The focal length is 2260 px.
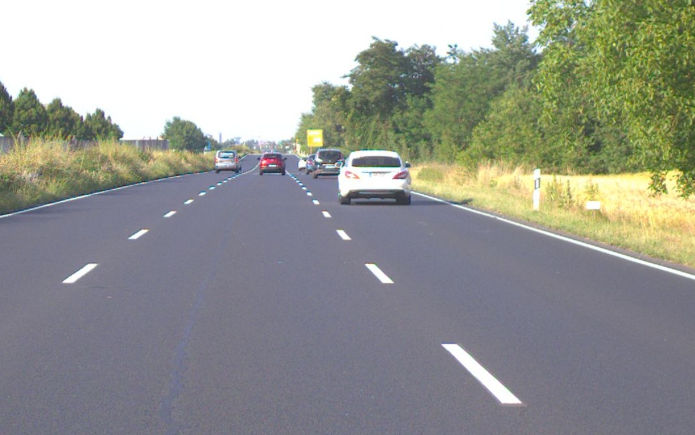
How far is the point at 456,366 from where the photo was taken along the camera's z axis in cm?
1538

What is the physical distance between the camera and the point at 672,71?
40923 mm

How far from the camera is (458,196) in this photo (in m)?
64.6

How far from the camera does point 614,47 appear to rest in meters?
40.9

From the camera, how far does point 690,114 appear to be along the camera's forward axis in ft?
134

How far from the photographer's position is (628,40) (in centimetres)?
4115

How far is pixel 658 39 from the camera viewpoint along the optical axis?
132 ft
